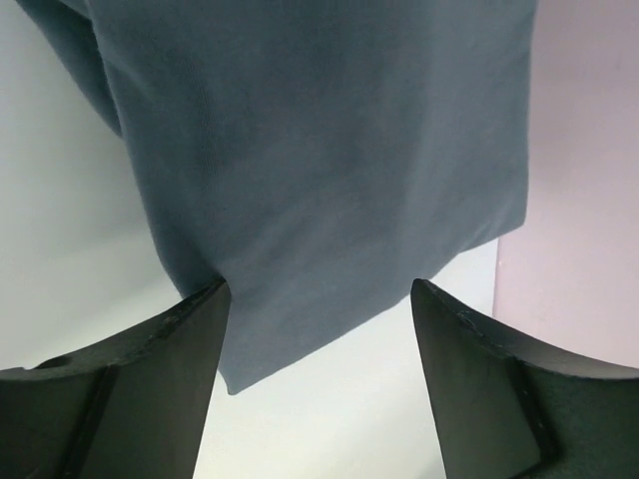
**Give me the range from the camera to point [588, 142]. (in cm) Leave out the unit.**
23.3

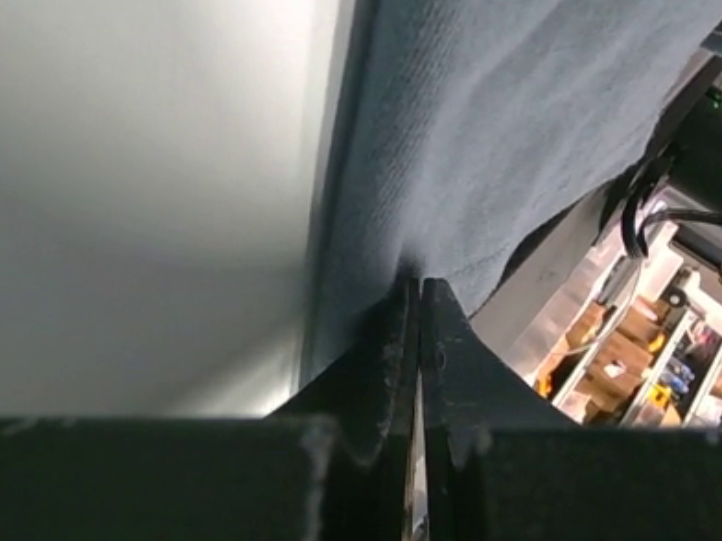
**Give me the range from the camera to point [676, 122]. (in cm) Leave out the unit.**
38.6

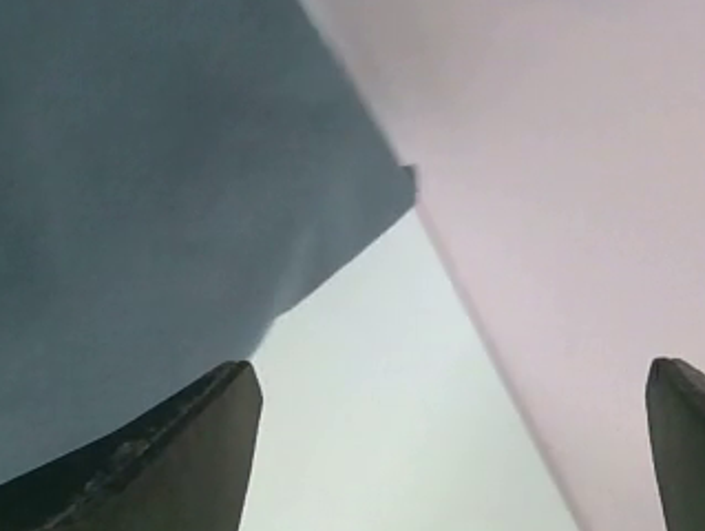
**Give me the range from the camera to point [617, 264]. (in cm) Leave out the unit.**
30.4

